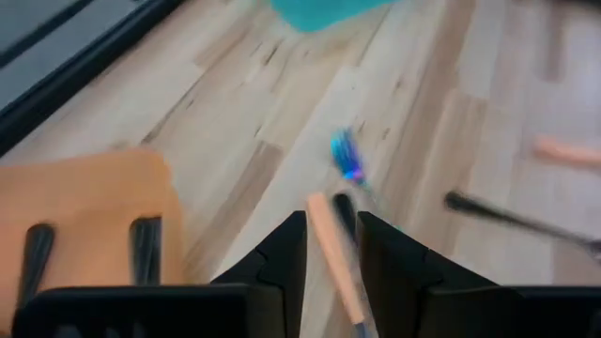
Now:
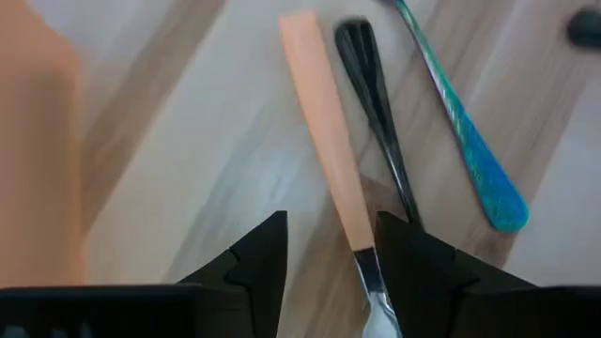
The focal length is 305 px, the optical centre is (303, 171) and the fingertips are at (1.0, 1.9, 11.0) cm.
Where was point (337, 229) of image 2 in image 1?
[342, 314]
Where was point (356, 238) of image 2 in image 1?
[354, 318]
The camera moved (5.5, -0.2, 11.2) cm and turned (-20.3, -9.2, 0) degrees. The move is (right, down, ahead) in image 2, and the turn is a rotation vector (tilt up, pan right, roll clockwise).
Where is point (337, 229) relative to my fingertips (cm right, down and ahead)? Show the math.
Same point in image 1: (342, 314)
Lens distortion: small
Without the rotation = (342, 314) rotated by (20.3, 9.2, 0) degrees = (388, 199)
Disparity in x = 388 - 337 = 51 px
Pixels from centre = 388 - 303 = 85 px
Depth = (focal length * move right - pixels from centre * move ahead) / disparity = (305 * 5.5 - 85 * 11.2) / 51 = (1677.5 - 952) / 51 = 725.5 / 51 = 14.2 cm
Right of the camera = (x - centre x) * depth / focal length = (337 - 303) * 14.2 / 305 = 1.6 cm
Down from the camera = (y - centre y) * depth / focal length = (229 - 171) * 14.2 / 305 = 2.7 cm
Offset = (right, down, depth) - fingertips = (1.6, 2.7, 14.2) - (1.0, 1.9, 11.0) = (0.6, 0.8, 3.2) cm
Would closing now pinch that exact spot? no
